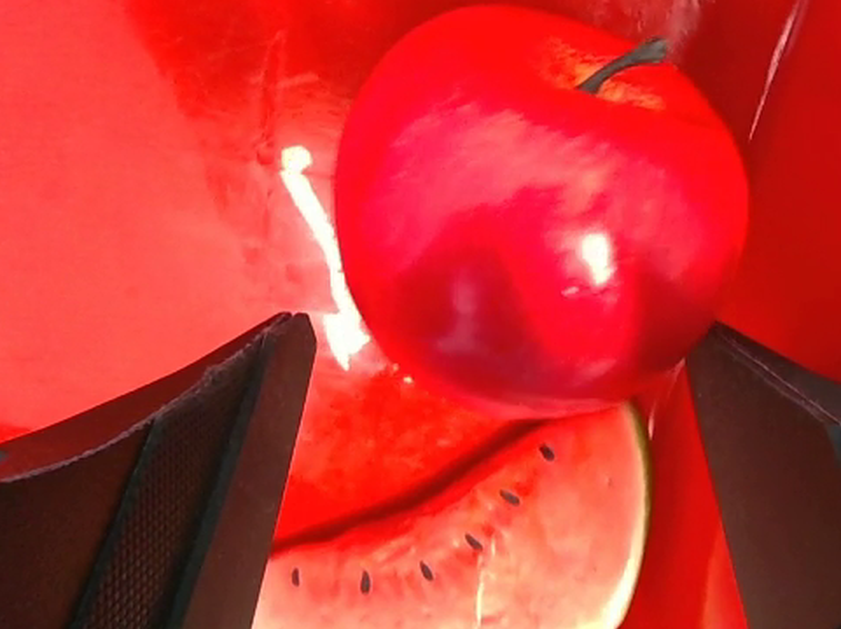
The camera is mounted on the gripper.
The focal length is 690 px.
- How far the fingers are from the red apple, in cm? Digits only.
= 4.4
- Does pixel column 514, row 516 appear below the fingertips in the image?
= Yes.
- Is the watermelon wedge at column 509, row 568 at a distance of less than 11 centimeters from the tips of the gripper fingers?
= Yes.
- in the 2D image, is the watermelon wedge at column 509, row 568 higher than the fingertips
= No.
